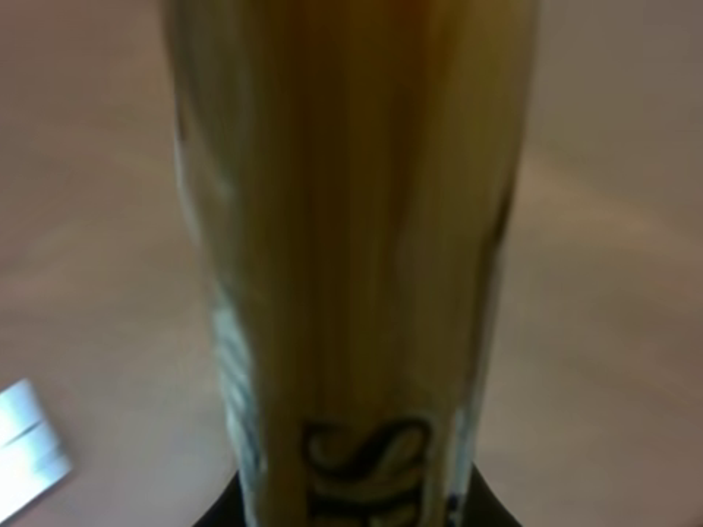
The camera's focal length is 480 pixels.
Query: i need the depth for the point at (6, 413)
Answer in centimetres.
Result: Roughly 28.2 centimetres
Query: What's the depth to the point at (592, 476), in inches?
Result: Roughly 12.5 inches
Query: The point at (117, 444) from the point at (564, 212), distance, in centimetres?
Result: Roughly 36.3 centimetres
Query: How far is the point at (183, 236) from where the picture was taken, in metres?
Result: Roughly 0.336 metres
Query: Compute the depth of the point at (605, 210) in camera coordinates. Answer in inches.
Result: Roughly 15.4 inches
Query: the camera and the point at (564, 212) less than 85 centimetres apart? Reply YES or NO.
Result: YES
